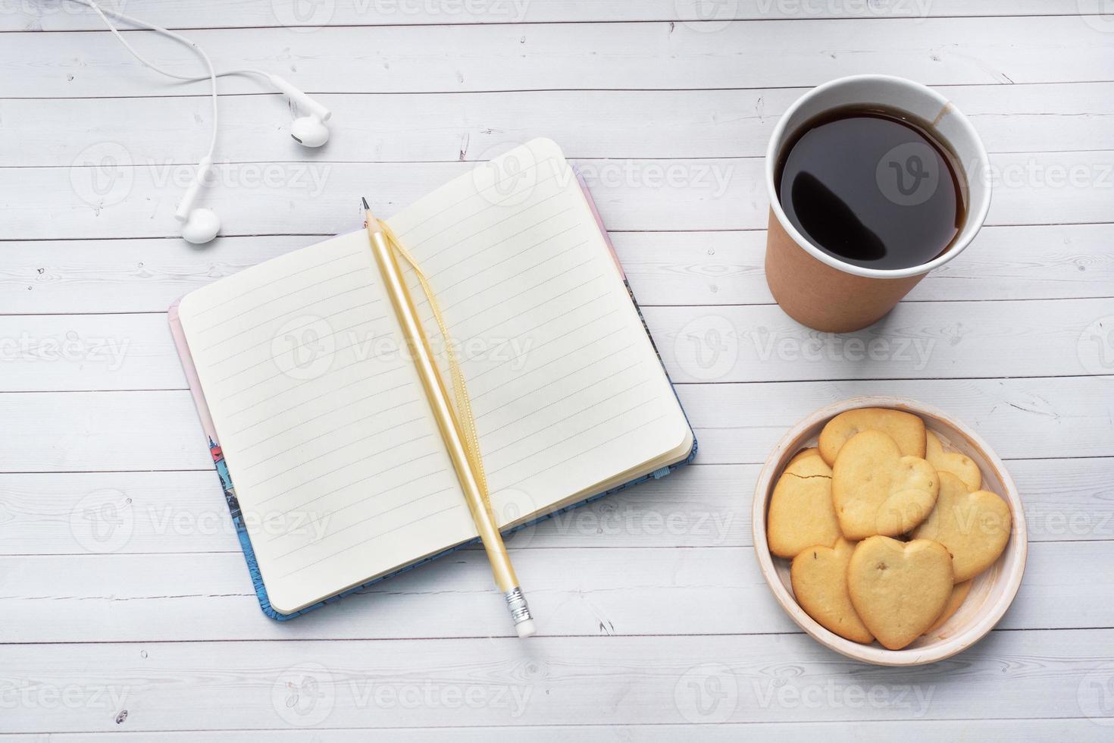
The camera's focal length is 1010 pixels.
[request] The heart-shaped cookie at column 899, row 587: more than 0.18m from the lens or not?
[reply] Yes
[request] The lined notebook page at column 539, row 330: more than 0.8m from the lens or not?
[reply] No
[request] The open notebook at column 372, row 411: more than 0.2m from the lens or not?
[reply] Yes
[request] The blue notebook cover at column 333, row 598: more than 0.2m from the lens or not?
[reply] Yes
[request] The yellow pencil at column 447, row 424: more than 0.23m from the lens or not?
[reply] Yes
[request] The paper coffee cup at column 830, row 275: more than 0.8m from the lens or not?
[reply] No
